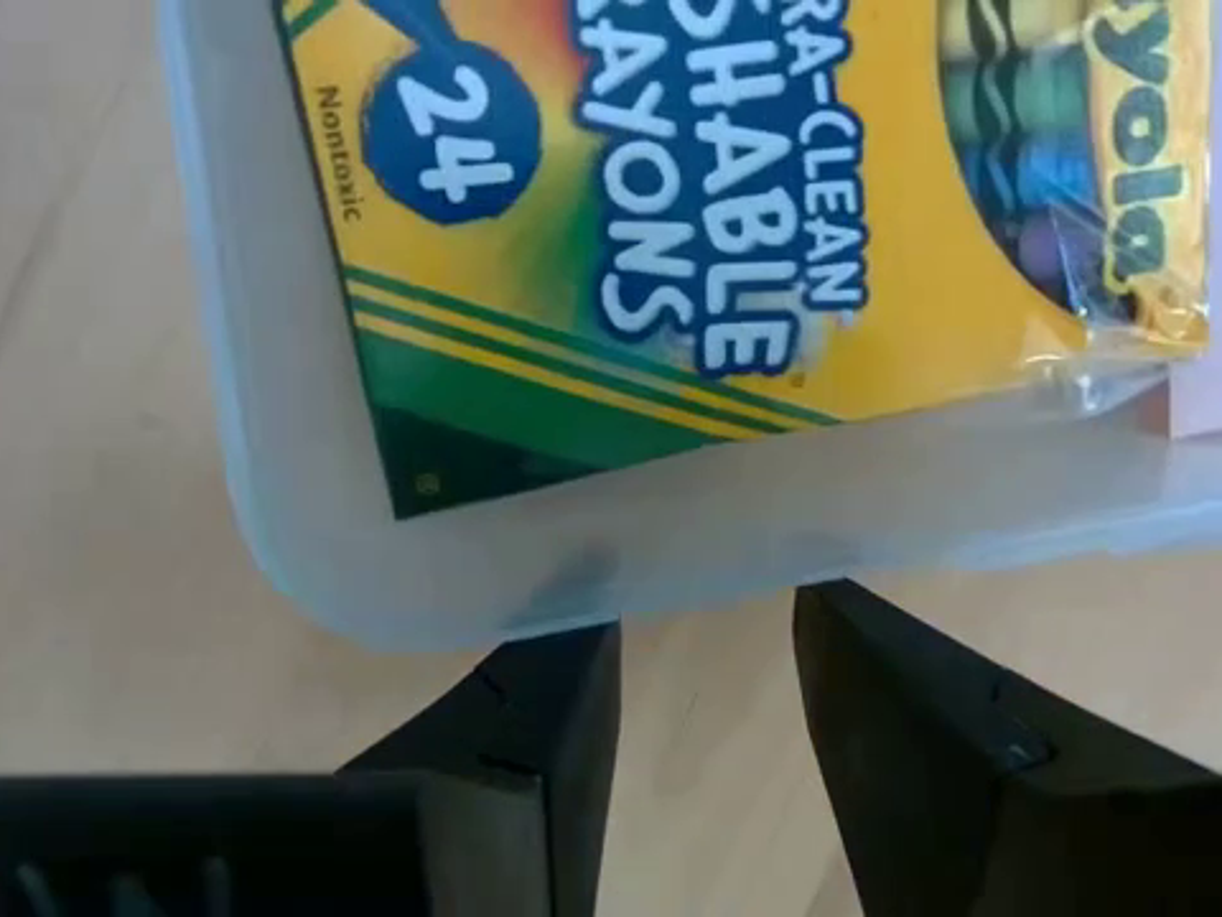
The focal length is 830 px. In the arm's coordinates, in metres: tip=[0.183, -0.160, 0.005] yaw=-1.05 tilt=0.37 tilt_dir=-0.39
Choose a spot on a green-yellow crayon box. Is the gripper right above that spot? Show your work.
Green-yellow crayon box: pixel (724, 220)
Going straight down, the gripper lands at: (668, 584)
Offset right in the picture ~ -0.011 m, ignoring height (the point only appears right of the landing spot because of the viewpoint)
Offset up in the picture ~ 0.045 m
Picture right, in the arm's axes = (cos(yaw), sin(yaw)) = (cos(-1.05), sin(-1.05)) = (0.498, -0.867)
Picture up, in the arm's axes = (-sin(yaw), cos(yaw)) = (0.867, 0.498)
Move = offset right * picture right + offset up * picture up = -0.011 * (0.498, -0.867) + 0.045 * (0.867, 0.498) = (0.034, 0.032) m
New position = tip + move = (0.183, -0.160) + (0.034, 0.032) = (0.217, -0.128) m
Length of the move = sqrt(0.034**2 + 0.032**2) = 0.047 m
Lined up (within 0.02 m)? 0.047 >= 0.02, so no
